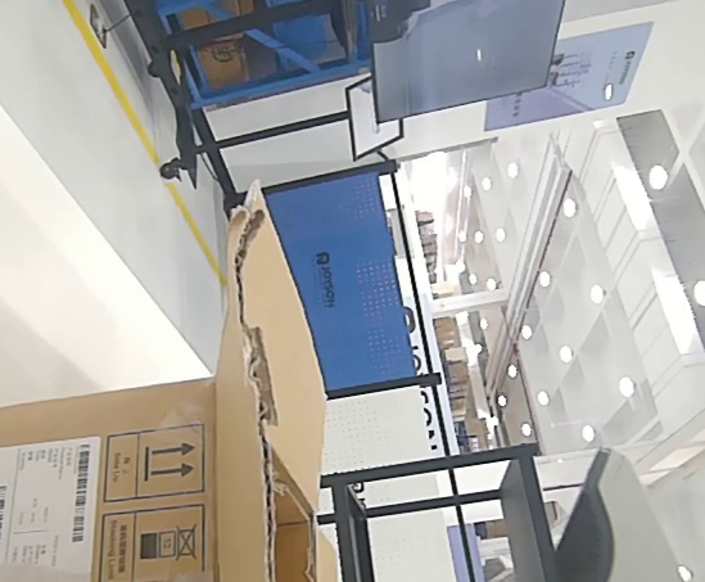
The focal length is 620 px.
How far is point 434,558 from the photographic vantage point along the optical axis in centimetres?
298.7

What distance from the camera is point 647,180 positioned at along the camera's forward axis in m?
5.25

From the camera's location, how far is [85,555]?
0.23 m

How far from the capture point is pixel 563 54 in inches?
142.34

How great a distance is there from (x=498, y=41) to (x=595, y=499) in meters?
3.15

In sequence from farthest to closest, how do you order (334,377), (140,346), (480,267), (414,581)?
(480,267)
(334,377)
(414,581)
(140,346)

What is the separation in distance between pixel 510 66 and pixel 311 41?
3.082 feet

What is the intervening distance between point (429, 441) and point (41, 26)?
8.112ft

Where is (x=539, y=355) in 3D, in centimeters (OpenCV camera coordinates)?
(175.8, 60.5, 594.0)

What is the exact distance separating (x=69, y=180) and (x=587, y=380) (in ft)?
16.53

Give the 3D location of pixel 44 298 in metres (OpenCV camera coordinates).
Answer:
(-0.225, 0.003, 0.441)

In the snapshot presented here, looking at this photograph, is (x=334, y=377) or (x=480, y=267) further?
(x=480, y=267)

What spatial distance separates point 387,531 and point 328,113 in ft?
7.53

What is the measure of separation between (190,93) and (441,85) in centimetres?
122.5

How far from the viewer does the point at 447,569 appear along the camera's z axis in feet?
9.70

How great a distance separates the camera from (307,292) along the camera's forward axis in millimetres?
3776

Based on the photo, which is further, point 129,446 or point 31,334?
point 31,334

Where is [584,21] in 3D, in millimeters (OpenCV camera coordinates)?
(1157, -1328, 3492)

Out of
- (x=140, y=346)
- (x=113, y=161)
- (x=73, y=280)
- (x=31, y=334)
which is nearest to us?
(x=31, y=334)

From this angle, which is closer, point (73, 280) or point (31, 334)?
point (31, 334)

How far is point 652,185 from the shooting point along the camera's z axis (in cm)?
524.3

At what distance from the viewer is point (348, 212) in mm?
4000

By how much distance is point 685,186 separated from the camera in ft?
16.81
